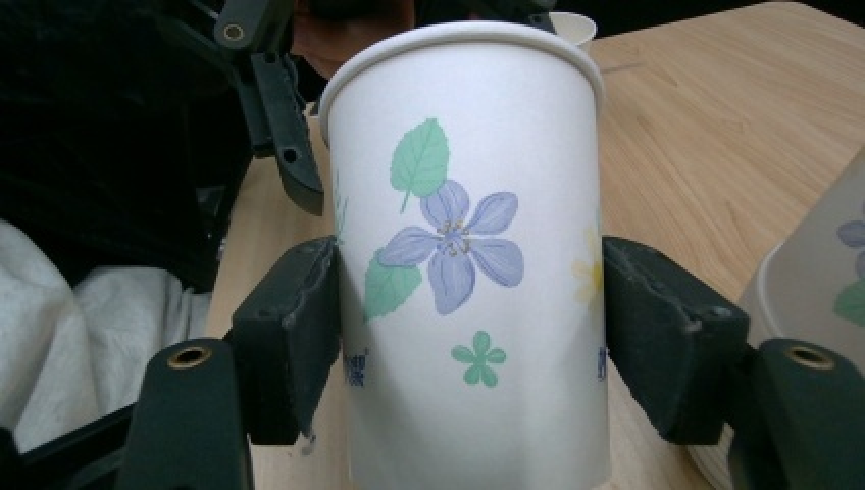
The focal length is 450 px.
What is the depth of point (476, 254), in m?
0.075
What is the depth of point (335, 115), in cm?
9.5
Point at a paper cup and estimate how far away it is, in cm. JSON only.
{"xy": [460, 107], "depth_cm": 7.8}
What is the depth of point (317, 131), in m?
0.434
